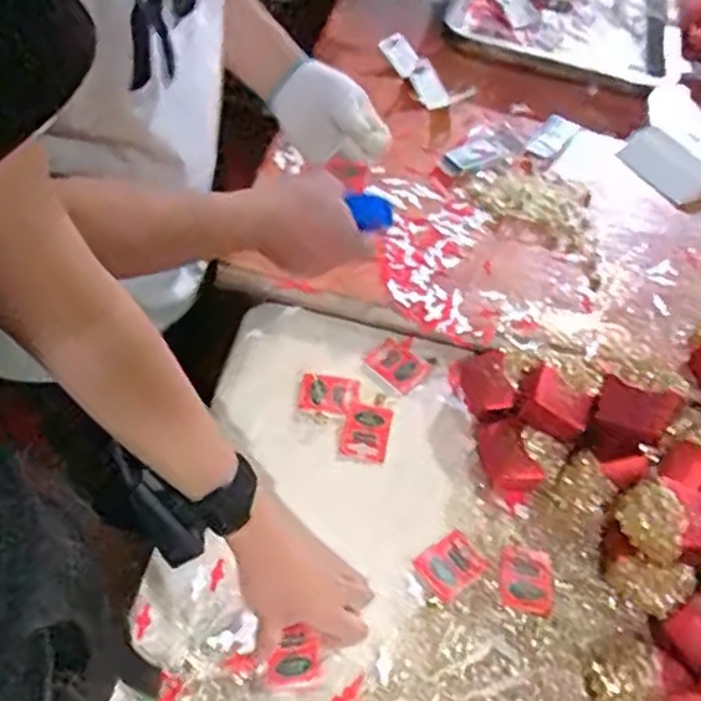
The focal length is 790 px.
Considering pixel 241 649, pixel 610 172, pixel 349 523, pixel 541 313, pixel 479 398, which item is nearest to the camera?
pixel 241 649

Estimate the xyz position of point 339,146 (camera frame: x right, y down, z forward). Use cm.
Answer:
(-1.1, -21.4, 83.6)

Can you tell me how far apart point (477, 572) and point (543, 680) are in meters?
0.10

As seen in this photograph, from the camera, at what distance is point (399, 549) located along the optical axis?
2.287ft

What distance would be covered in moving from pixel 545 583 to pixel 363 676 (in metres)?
0.19

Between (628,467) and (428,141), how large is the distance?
54.8 cm

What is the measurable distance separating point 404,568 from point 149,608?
0.713ft

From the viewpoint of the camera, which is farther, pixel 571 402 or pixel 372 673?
pixel 571 402

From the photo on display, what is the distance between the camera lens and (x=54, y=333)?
0.41m

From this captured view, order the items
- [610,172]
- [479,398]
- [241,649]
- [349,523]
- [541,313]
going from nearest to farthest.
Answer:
[241,649] < [349,523] < [479,398] < [541,313] < [610,172]

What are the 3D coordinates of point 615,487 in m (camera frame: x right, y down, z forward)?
(0.238, 0.123, 0.703)

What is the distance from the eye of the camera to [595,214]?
98.9cm

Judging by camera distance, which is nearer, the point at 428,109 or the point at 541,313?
the point at 541,313

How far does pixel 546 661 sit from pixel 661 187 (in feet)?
2.25

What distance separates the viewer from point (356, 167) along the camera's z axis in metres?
0.83

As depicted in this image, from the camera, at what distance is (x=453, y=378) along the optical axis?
81.2 cm

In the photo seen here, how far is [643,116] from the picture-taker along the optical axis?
1192mm

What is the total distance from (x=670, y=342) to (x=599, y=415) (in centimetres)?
16.9

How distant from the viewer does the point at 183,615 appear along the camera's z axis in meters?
0.64

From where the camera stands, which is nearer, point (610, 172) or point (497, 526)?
point (497, 526)

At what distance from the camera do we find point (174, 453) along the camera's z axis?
1.648 ft

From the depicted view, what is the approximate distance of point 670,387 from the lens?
0.74m

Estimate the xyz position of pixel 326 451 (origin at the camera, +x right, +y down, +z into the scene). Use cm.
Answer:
(-2.3, 9.7, 75.2)
